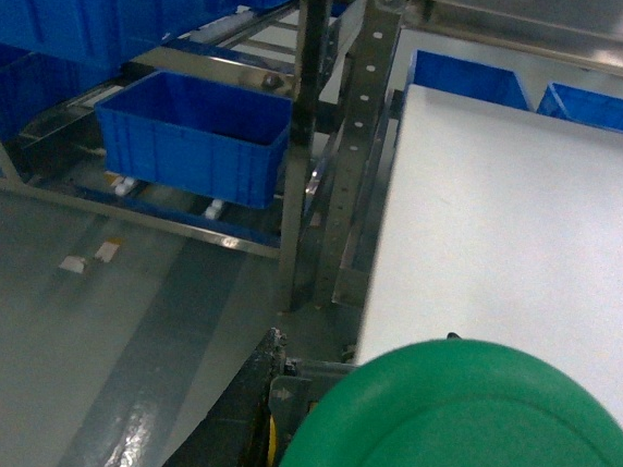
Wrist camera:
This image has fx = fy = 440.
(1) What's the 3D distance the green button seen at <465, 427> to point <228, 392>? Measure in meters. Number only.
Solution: 0.039
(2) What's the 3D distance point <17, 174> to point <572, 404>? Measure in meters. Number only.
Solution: 1.160
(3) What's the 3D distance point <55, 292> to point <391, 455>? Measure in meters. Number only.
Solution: 1.262
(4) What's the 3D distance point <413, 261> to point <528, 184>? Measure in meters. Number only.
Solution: 0.182
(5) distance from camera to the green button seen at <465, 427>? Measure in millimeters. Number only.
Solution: 64
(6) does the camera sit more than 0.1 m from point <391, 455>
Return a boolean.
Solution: false
